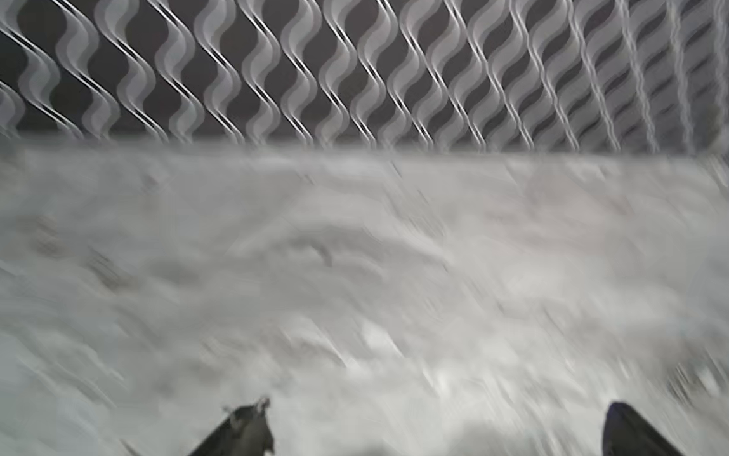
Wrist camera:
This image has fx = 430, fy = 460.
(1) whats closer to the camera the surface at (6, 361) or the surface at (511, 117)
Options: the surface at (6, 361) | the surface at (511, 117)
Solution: the surface at (6, 361)
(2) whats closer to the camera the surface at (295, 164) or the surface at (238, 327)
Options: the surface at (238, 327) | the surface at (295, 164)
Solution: the surface at (238, 327)
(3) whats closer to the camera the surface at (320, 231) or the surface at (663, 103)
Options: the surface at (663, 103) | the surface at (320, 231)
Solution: the surface at (320, 231)
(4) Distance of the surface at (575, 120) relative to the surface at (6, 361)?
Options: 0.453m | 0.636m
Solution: 0.636m
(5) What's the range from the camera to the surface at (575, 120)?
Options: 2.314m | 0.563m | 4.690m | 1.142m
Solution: 0.563m
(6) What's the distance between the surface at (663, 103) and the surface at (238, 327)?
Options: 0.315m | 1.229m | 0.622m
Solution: 0.622m
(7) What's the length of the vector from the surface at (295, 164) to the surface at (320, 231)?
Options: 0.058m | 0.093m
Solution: 0.093m
